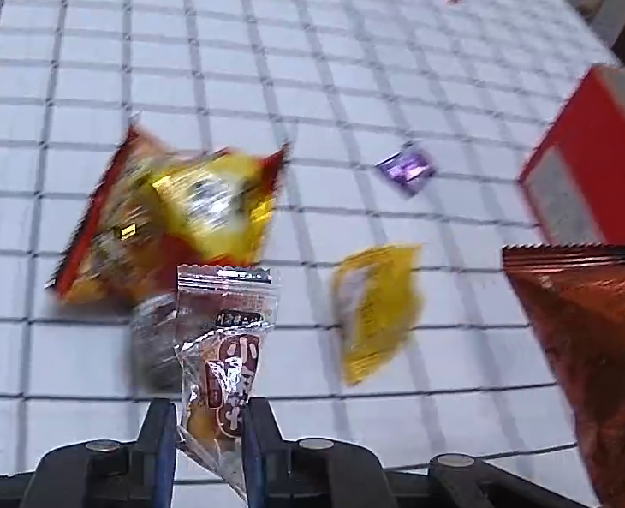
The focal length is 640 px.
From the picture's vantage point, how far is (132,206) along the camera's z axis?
270 millimetres

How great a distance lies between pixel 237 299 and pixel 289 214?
19.8 centimetres

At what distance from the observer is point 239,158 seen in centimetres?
28.3

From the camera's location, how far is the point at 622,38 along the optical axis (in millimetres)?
944

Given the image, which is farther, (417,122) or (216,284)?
(417,122)

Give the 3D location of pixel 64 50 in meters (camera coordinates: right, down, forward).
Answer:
(-0.163, -0.138, 0.393)

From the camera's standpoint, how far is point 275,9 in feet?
1.63

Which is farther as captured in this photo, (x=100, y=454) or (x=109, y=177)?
(x=109, y=177)

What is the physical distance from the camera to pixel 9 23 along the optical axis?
0.40m

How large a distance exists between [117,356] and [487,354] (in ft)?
0.65

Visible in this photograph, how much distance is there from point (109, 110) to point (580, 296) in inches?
11.51

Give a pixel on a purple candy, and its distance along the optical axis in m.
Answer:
(406,167), 0.412 m

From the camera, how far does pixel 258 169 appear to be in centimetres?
28.5

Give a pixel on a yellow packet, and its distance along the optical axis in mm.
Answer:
(373, 308), 301 mm

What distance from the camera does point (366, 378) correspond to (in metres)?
0.31

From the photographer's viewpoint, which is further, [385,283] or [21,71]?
[21,71]

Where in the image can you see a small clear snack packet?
(225,350)

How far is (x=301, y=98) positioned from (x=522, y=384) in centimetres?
23.6

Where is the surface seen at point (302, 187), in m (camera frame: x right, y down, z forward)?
(-0.006, -0.039, 0.379)

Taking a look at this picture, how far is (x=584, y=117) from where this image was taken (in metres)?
0.38

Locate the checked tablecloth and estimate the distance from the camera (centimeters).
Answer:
(198, 16), 45.8 centimeters
